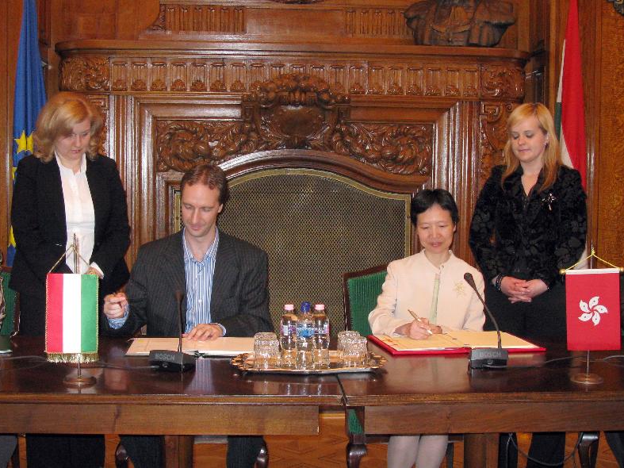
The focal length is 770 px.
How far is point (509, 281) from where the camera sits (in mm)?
2971

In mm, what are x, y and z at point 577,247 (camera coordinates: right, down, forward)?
(1052, 55, 3044)

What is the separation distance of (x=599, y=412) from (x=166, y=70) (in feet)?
9.99

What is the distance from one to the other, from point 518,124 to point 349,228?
58.6 inches

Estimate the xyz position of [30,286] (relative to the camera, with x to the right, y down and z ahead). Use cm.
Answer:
(-109, 20, 298)

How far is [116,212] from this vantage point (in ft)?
10.6

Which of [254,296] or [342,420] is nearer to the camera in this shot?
[254,296]

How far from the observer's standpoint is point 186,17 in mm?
4312

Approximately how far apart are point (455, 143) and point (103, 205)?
2.07 m

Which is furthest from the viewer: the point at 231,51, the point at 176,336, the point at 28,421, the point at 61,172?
the point at 231,51

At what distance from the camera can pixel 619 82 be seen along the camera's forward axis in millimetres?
4224

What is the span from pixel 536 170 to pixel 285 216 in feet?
5.33

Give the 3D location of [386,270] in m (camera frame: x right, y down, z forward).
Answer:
(0.29, 0.14, 3.01)

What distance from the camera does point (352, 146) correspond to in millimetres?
4313

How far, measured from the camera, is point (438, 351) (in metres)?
2.29

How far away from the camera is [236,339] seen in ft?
7.95

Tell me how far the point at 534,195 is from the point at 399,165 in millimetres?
1330

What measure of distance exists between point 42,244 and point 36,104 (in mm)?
1320

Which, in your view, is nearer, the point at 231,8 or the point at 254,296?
the point at 254,296

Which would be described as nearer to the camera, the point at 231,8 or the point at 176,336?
the point at 176,336

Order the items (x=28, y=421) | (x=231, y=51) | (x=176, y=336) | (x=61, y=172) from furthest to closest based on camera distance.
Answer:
1. (x=231, y=51)
2. (x=61, y=172)
3. (x=176, y=336)
4. (x=28, y=421)

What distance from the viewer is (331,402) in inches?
69.9

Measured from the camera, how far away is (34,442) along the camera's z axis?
108 inches
